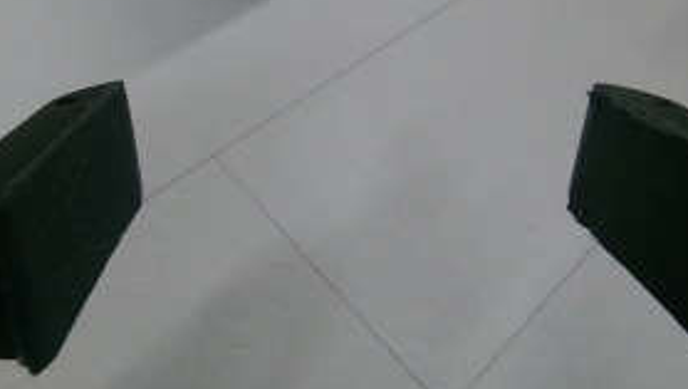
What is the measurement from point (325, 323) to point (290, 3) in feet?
0.383

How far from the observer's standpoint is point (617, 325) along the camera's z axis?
14.8cm

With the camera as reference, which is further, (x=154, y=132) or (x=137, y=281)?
(x=154, y=132)

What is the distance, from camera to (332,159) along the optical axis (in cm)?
16.2

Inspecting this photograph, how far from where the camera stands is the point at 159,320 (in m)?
0.133

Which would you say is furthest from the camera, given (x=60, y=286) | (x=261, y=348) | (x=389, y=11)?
(x=389, y=11)

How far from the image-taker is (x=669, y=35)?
208mm

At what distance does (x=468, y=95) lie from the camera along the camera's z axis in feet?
0.594

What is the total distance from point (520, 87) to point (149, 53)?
12.7cm

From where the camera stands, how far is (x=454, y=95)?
0.180 metres

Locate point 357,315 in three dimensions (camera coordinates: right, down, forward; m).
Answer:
(0.003, 0.031, 0.140)

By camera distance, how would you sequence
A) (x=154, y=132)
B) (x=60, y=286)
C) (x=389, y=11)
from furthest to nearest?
(x=389, y=11) → (x=154, y=132) → (x=60, y=286)

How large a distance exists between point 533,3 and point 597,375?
138 mm

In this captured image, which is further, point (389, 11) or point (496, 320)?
point (389, 11)

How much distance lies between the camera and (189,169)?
0.508ft

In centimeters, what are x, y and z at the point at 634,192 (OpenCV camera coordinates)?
(4.4, -0.1, 8.3)

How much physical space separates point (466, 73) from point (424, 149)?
1.48 inches

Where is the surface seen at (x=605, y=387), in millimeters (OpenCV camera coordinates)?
(65, 48, 139)

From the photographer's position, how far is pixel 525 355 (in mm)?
141

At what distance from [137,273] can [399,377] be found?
7.1cm

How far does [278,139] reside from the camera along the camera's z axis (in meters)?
0.164

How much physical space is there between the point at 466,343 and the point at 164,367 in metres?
0.075

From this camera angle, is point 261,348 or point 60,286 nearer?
point 60,286
